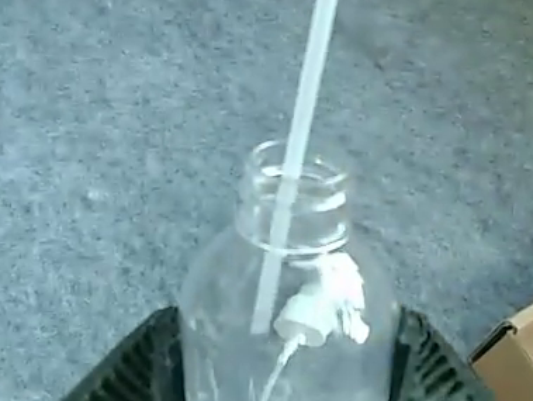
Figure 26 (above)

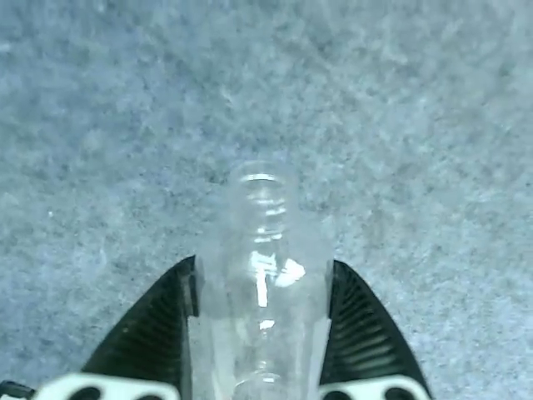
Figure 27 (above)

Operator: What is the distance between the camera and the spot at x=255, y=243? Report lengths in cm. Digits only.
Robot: 13.3
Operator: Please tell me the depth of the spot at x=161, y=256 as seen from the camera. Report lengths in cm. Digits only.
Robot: 14.4
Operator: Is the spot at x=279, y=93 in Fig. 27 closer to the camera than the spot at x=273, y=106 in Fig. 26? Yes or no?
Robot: Yes
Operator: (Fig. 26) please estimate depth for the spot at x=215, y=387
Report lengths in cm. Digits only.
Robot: 12.6
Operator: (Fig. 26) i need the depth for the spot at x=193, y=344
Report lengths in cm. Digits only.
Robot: 12.4
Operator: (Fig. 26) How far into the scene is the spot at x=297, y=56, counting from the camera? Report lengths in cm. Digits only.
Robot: 36.4
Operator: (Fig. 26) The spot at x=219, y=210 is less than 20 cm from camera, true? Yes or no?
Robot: No
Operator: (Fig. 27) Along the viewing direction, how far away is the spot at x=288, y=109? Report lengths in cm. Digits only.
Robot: 12.9
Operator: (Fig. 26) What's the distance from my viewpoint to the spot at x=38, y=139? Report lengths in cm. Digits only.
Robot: 31.0
